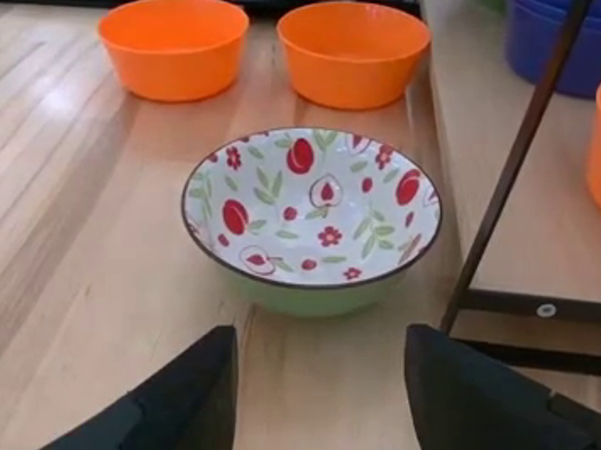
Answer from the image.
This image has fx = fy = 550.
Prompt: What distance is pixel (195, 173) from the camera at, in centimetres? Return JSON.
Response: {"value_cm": 26.8}

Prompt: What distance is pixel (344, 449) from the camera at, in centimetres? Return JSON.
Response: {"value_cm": 22.1}

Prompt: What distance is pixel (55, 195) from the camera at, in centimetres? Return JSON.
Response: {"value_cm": 33.8}

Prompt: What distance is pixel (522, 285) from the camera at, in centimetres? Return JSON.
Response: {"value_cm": 23.4}

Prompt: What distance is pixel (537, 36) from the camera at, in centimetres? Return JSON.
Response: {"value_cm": 35.9}

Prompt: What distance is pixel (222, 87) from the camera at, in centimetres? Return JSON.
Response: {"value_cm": 44.3}

